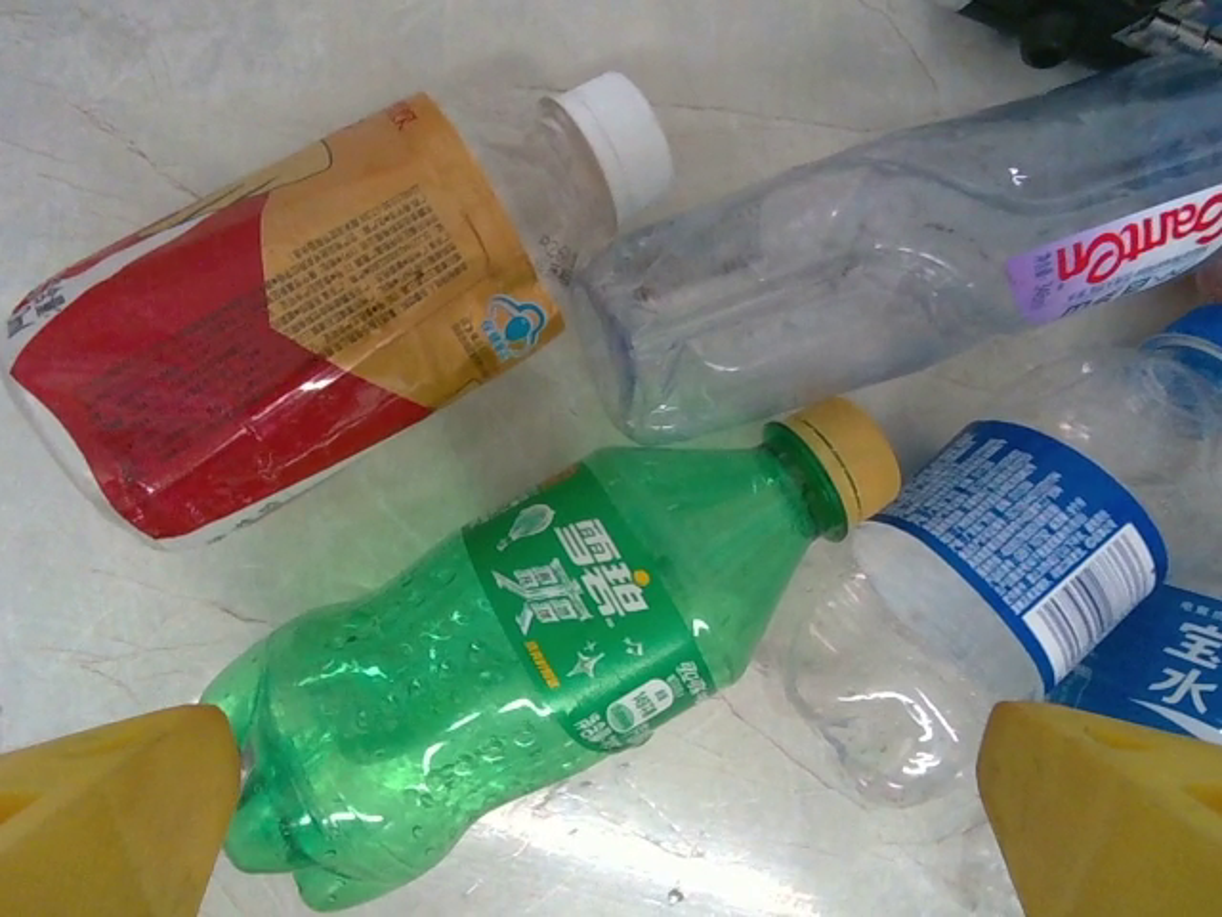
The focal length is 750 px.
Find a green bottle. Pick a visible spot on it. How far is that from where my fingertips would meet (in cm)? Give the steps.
Where the fingertips would meet: pixel (606, 745), depth: about 9.3 cm
Green bottle: pixel (516, 669), depth: about 14.5 cm
Ahead = object depth - fingertip depth = 14.5 - 9.3 = 5.2 cm
Right of the fingertips: about -1.7 cm
Down from the fingertips: about 0.5 cm
Straight-line distance = sqrt(ahead^2 + right^2 + down^2) = sqrt(5.2^2 + (-1.7)^2 + 0.5^2) = 5.5 cm
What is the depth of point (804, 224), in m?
0.161
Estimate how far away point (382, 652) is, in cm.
15.1
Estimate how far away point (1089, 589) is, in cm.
16.4
